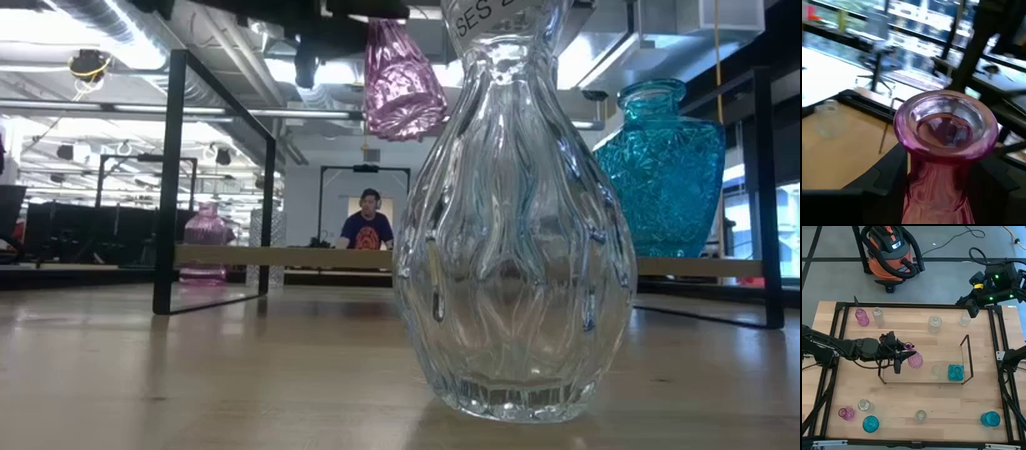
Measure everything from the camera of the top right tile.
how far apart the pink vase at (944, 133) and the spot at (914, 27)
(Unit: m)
3.185 meters
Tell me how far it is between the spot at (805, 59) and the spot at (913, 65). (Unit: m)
1.768 meters
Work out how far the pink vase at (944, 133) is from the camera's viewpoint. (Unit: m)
0.081 meters
